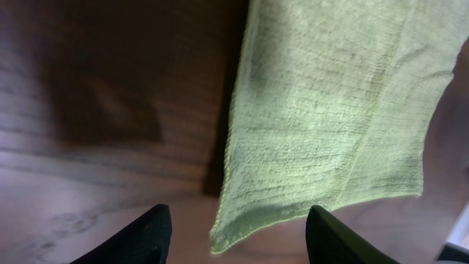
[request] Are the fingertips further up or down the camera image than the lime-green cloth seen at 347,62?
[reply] down
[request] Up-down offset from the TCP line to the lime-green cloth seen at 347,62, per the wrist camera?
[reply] 42 mm up
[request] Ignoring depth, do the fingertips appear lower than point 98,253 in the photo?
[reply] no
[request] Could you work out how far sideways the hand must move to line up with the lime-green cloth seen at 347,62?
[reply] 81 mm right
